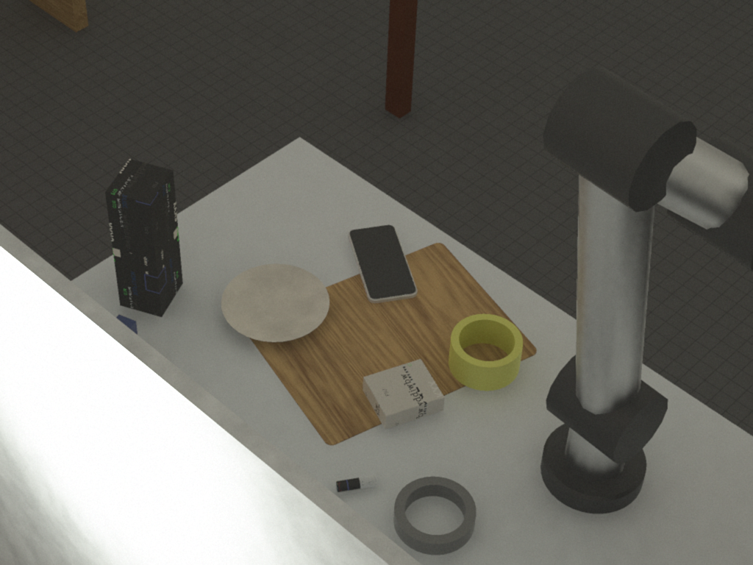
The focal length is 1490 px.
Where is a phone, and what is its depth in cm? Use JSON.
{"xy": [382, 264], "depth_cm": 216.6}
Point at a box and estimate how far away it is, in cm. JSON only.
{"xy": [403, 393], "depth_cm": 197.0}
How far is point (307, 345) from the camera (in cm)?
206.2
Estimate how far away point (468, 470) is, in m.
1.923
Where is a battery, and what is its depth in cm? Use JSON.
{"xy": [356, 483], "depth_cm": 188.6}
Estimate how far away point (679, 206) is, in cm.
148.3
